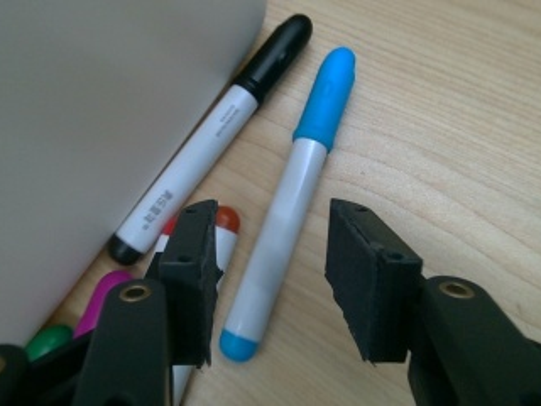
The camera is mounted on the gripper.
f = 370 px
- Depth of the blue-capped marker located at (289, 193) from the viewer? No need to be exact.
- It's about 144 millimetres away.
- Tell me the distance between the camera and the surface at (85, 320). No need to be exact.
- Its depth is about 132 millimetres.
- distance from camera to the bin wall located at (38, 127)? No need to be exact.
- Looks like 84 millimetres.
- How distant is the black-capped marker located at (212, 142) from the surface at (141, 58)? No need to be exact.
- Roughly 54 millimetres.
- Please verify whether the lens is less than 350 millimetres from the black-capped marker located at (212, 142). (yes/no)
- yes
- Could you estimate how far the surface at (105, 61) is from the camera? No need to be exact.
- I'd estimate 90 millimetres.
